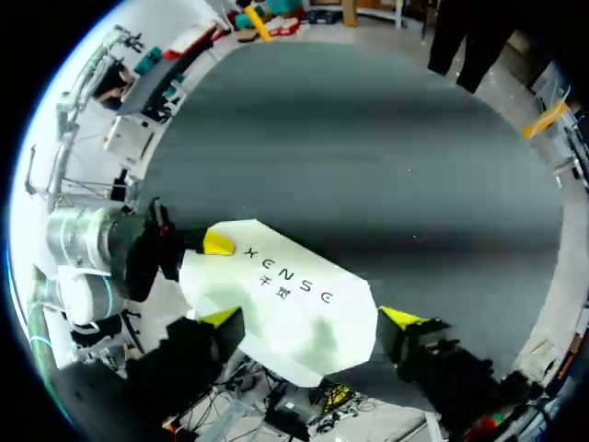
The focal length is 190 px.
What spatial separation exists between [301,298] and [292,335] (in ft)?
0.157

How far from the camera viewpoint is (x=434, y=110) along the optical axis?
260mm

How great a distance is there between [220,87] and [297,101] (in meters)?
0.294

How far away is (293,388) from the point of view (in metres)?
0.858

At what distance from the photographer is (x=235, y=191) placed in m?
0.351

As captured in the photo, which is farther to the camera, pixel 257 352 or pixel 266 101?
pixel 266 101

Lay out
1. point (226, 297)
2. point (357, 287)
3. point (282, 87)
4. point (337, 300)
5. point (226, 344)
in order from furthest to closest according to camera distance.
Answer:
point (282, 87)
point (357, 287)
point (337, 300)
point (226, 297)
point (226, 344)

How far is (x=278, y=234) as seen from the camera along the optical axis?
29.9 centimetres

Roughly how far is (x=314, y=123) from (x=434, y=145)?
228mm

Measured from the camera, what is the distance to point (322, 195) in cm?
30.8

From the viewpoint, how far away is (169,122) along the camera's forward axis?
0.451m

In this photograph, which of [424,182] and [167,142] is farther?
[167,142]

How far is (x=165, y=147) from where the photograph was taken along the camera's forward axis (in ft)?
1.442

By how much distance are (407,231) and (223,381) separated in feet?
4.174

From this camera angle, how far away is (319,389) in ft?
2.966

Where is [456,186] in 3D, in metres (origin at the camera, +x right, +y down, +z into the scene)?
(0.258, -0.084, 0.251)

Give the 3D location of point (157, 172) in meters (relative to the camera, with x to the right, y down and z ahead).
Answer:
(-0.459, -0.193, 0.438)

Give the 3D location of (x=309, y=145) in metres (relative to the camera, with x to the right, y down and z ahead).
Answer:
(0.004, -0.160, 0.319)

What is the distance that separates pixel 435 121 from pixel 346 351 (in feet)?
1.336

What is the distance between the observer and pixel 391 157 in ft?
0.928

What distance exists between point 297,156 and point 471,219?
33.1cm

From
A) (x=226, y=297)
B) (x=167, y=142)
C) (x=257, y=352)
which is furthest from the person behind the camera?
(x=167, y=142)

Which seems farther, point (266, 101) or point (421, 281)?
point (266, 101)
